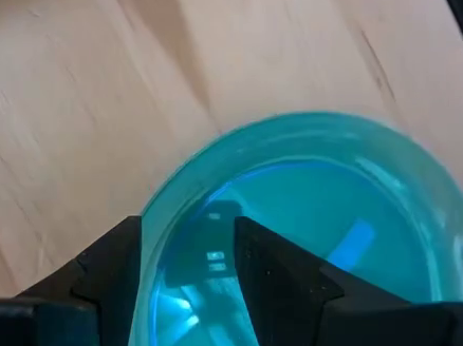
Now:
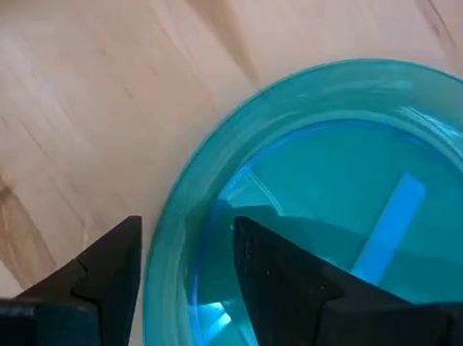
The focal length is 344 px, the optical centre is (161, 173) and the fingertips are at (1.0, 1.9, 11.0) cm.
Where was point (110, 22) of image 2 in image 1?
[81, 50]
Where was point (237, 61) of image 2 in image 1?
[200, 101]
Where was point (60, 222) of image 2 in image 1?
[19, 235]
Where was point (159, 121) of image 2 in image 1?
[122, 150]
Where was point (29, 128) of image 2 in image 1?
out of view
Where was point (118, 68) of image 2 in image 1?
[86, 95]
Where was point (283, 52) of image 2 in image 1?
[243, 97]
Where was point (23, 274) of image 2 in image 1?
out of view
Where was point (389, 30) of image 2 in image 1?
[339, 84]
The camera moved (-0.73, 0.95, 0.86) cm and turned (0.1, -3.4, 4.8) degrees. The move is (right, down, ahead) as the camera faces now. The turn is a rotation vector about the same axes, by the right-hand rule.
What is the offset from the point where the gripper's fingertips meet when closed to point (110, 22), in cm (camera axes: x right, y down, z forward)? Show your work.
Match in image 1: (81, 50)
Lens distortion: small
Corrected for the turn = (81, 50) rotated by (-0.1, 3.4, -4.8) degrees = (92, 58)
Disparity in y = 58 - 22 = 36 px
Pixels from centre = 58 - 173 = -115 px
Depth = (focal length × move down - pixels from centre × move ahead) / disparity = (344 × 0.95 - (-115) × 0.86) / 36 = (326.8 - (-98.9)) / 36 = 425.7 / 36 = 11.8 cm
Right of the camera = (x - centre x) × depth / focal length = (110 - 161) × 11.8 / 344 = -1.7 cm
Down from the camera = (y - centre y) × depth / focal length = (22 - 173) × 11.8 / 344 = -5.2 cm
Offset = (right, down, depth) - fingertips = (-1.7, -5.2, 11.8) - (1.0, 1.9, 11.0) = (-2.7, -7.1, 0.8) cm
Between the fingers? no
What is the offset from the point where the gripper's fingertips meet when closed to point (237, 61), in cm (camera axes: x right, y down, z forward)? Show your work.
Match in image 1: (200, 101)
Lens distortion: small
Corrected for the turn = (200, 101) rotated by (-0.1, 3.4, -4.8) degrees = (215, 97)
Disparity in y = 97 - 61 = 36 px
Pixels from centre = 97 - 173 = -76 px
Depth = (focal length × move down - pixels from centre × move ahead) / disparity = (344 × 0.95 - (-76) × 0.86) / 36 = (326.8 - (-65.36)) / 36 = 392.16 / 36 = 10.9 cm
Right of the camera = (x - centre x) × depth / focal length = (237 - 161) × 10.9 / 344 = 2.4 cm
Down from the camera = (y - centre y) × depth / focal length = (61 - 173) × 10.9 / 344 = -3.5 cm
Offset = (right, down, depth) - fingertips = (2.4, -3.5, 10.9) - (1.0, 1.9, 11.0) = (1.4, -5.4, -0.1) cm
Between the fingers? no
